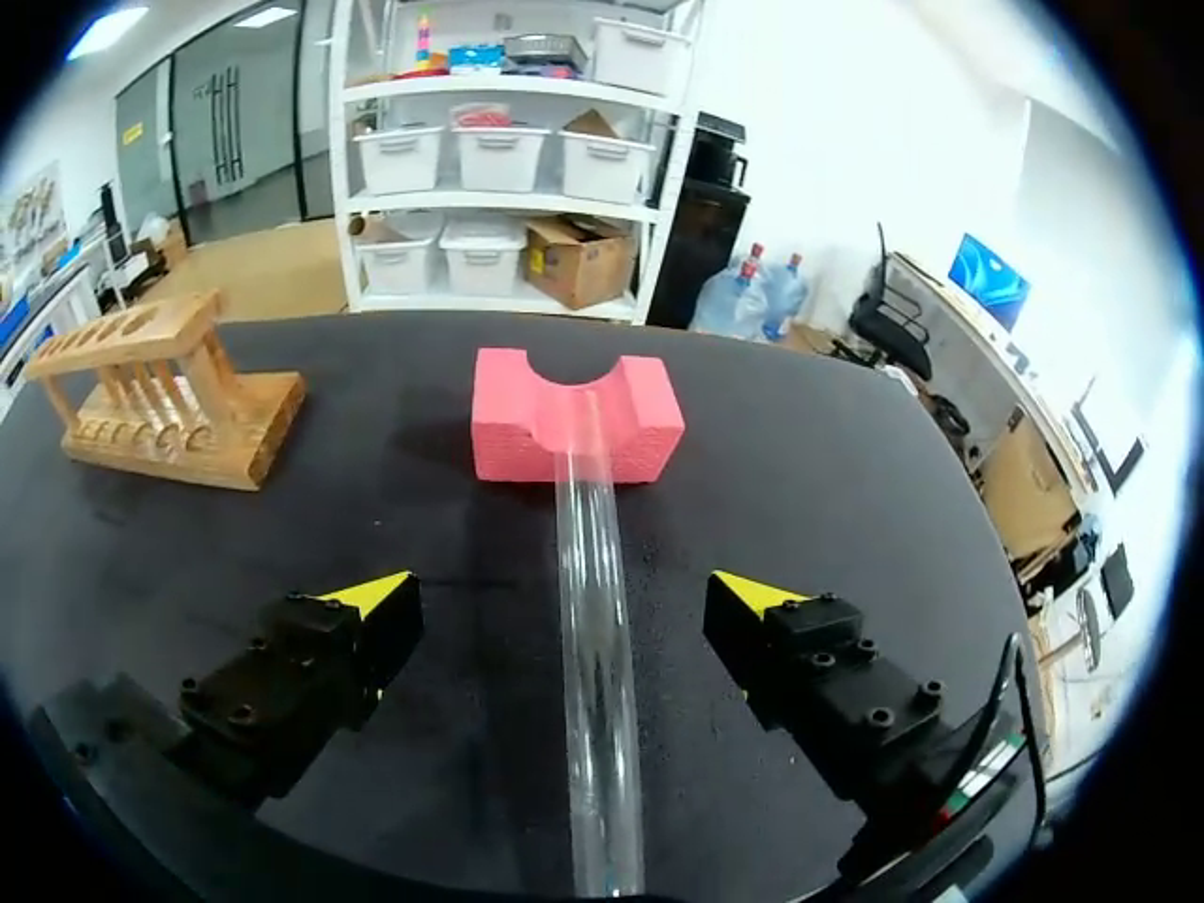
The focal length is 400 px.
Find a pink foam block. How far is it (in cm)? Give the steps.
Pixel: (523, 414)
Edge pixels: (472, 414), (679, 417)
Apparent size = sqrt((679 - 472)**2 + (417 - 414)**2) = 207 px
Physical size ~ 7.8 cm
Distance from the camera = focal length * physical size / apparent size = 400 * 7.8 / 207 = 15.1 cm
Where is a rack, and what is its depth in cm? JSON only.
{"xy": [659, 121], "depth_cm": 126.2}
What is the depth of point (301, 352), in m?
0.203
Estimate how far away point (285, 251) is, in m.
2.005
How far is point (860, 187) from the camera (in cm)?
135.5
